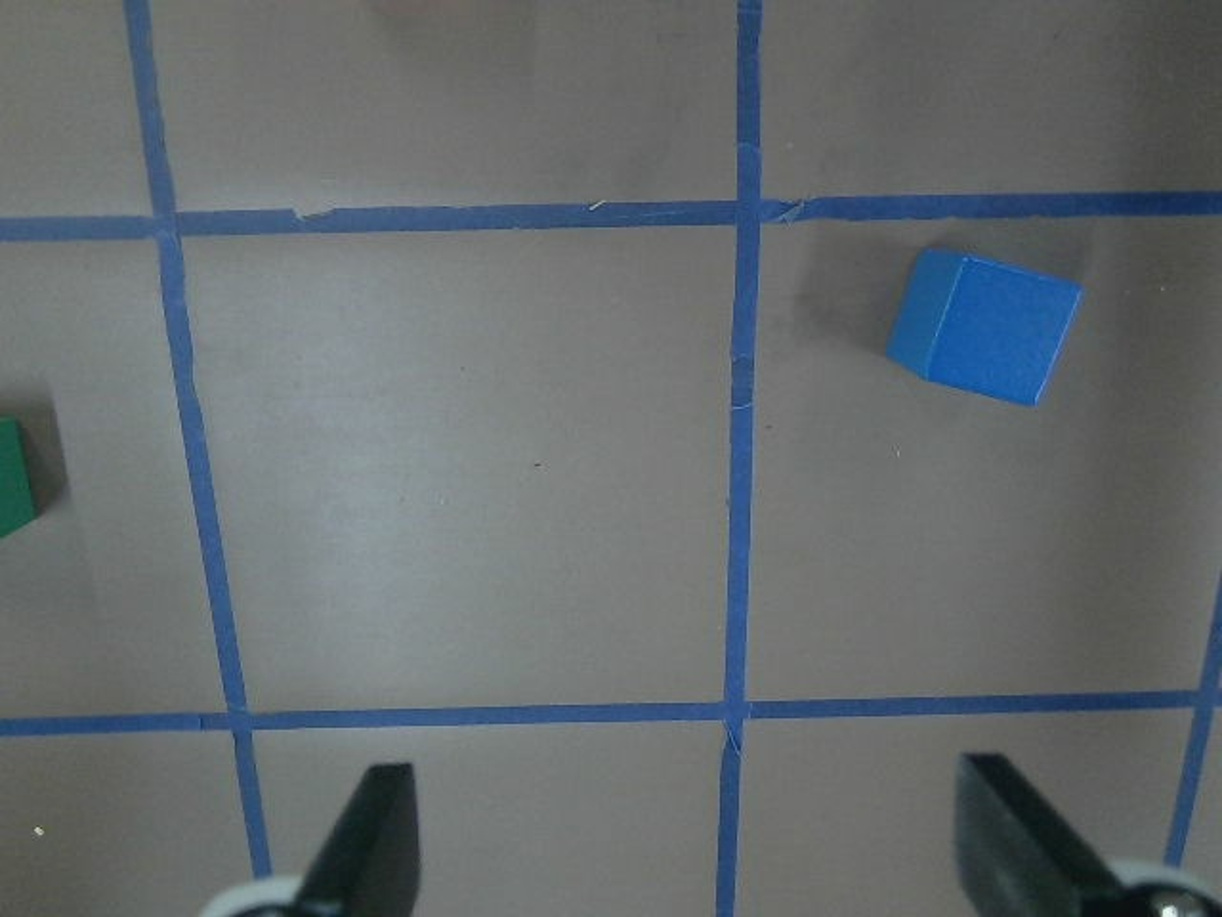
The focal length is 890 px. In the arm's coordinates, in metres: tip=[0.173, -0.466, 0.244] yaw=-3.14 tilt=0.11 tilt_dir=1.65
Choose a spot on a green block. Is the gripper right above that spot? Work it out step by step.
Green block: at (14, 482)
Where the gripper would land: (637, 465)
Gap right in the image ≈ -0.277 m
Gap up in the image ≈ 0.000 m
Image right, in the arm's axes = (cos(yaw), sin(yaw)) = (cos(-3.14), sin(-3.14)) = (-1.000, -0.002)
Image up, in the arm's axes = (-sin(yaw), cos(yaw)) = (0.002, -1.000)
Move = gap right × image right + gap up × image up = -0.277 × (-1.000, -0.002) + 0.000 × (0.002, -1.000) = (0.277, 0.001) m
Target = tip + move = (0.173, -0.466) + (0.277, 0.001) = (0.450, -0.465) m
Length of the move = √(0.277² + 0.001²) = 0.277 m
Lined up (within 0.02 m)? 0.277 ≥ 0.02, so no
